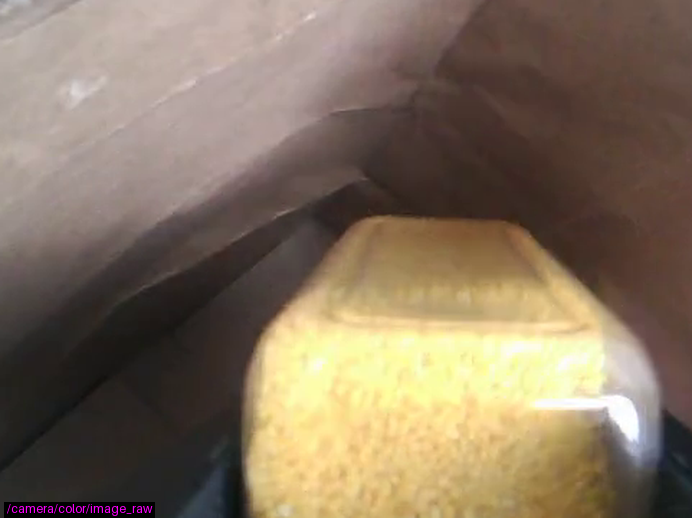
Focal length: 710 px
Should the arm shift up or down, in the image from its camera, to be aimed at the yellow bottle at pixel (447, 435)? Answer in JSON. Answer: {"answer": "up"}
